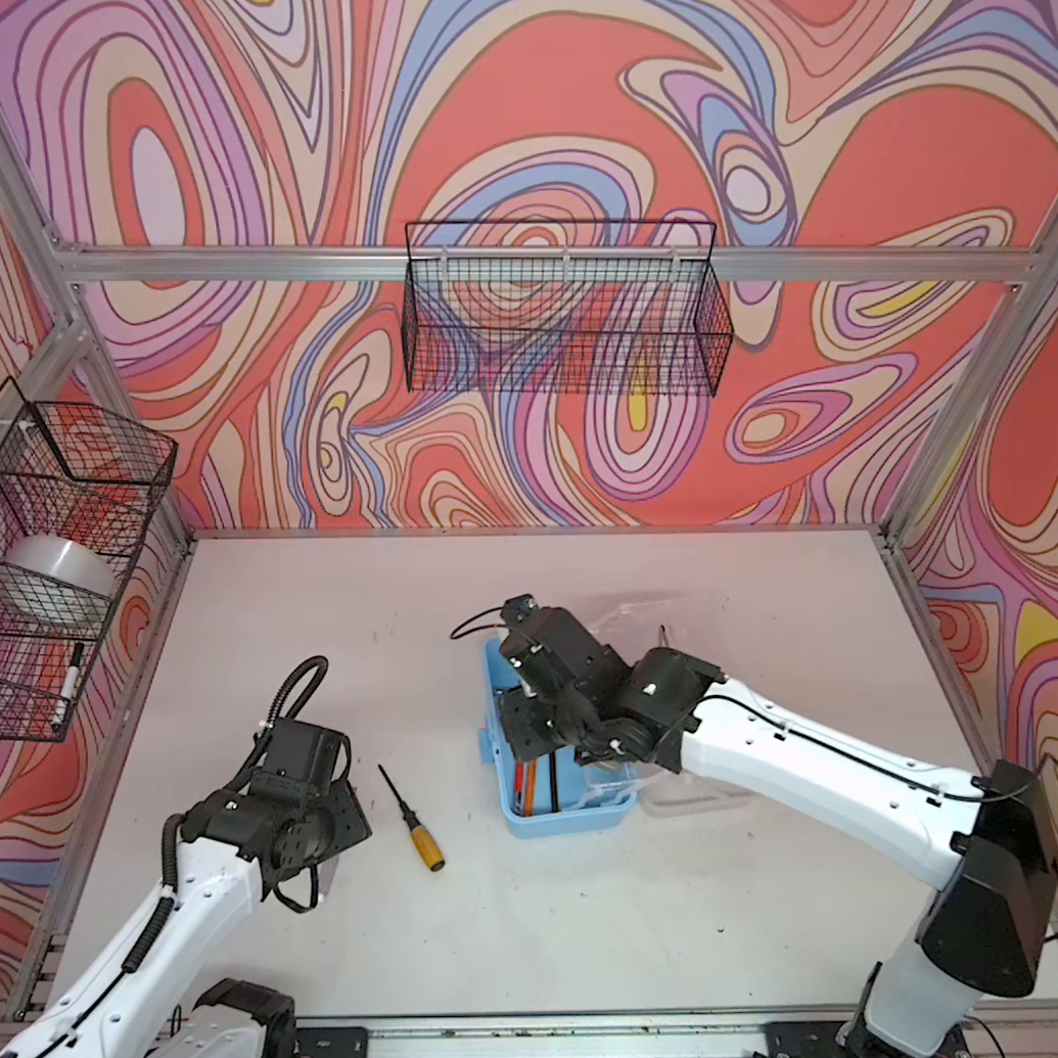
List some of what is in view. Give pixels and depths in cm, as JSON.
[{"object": "yellow handled screwdriver", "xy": [429, 853], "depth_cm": 88.1}]
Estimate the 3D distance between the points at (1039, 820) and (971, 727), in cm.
70.1
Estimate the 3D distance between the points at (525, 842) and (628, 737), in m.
0.410
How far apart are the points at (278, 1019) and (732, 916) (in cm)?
49.8
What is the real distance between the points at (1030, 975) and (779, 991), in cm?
40.7
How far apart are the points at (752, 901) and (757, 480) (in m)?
0.661
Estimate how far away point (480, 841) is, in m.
0.900
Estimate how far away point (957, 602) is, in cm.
111.6
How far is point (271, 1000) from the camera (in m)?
0.670
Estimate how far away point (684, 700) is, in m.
0.538
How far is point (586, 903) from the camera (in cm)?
85.6
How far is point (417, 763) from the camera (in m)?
0.962
